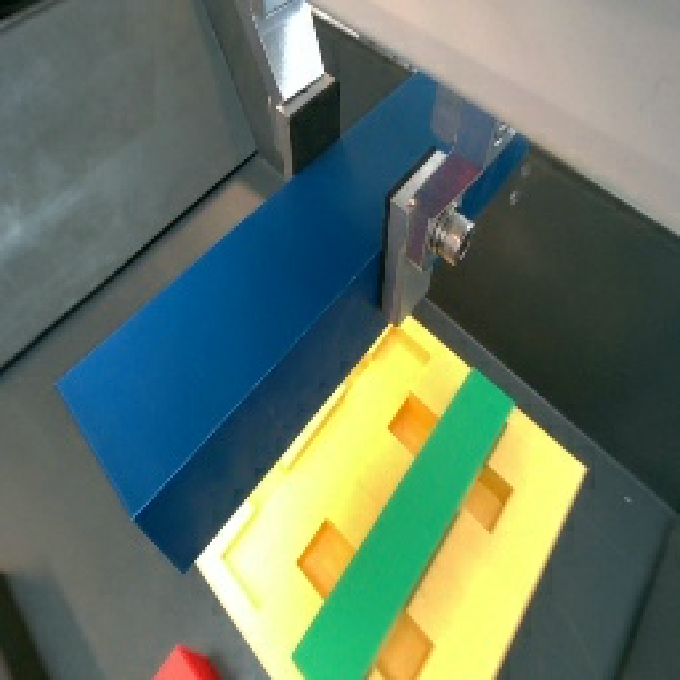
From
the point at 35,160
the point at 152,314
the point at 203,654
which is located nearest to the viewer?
the point at 152,314

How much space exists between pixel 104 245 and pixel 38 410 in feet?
0.483

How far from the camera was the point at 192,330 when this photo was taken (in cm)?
11.9

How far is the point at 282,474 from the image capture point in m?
0.324

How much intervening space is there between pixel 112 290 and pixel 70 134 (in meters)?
0.133

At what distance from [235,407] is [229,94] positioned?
50.3 centimetres

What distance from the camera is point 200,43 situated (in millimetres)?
509

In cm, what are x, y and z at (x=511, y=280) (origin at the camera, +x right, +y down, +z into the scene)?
(16.0, -4.0, 37.0)

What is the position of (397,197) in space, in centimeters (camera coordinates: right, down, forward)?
(1.9, -3.1, 11.9)

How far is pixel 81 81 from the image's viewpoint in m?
0.448

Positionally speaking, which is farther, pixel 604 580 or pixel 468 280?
pixel 468 280

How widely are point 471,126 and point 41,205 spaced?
0.470m

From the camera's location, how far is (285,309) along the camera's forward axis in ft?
0.401

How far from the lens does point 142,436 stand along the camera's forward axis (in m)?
0.104

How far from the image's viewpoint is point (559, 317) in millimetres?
352

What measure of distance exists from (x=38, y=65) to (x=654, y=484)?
664 millimetres

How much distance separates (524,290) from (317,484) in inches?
8.67

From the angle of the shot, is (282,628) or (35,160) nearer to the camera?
(282,628)

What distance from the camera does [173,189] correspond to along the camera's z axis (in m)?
0.496

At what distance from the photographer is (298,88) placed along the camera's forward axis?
0.145 meters

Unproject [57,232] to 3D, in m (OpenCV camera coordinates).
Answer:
(-0.293, -0.086, 0.437)

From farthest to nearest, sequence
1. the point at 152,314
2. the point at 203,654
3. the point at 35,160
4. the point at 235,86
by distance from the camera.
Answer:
the point at 235,86 > the point at 35,160 > the point at 203,654 > the point at 152,314

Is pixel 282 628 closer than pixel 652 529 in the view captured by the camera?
Yes
